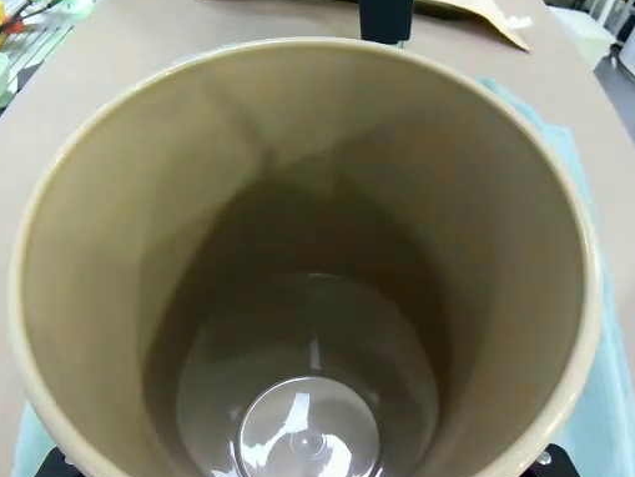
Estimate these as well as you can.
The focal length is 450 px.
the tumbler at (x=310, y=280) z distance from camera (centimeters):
15.6
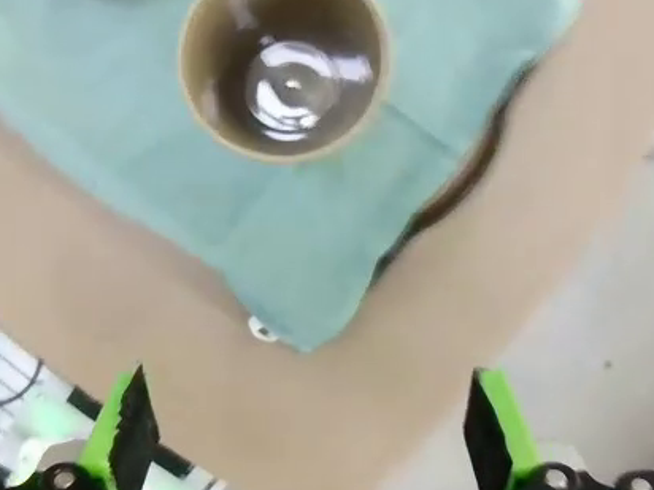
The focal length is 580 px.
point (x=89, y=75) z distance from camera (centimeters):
36.8
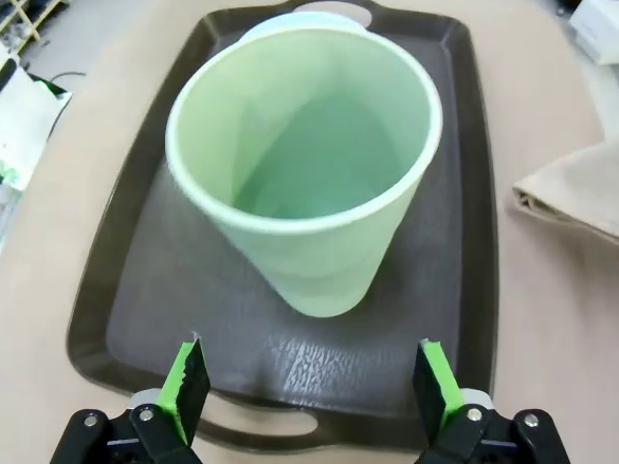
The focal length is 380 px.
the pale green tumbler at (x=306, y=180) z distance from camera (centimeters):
21.0
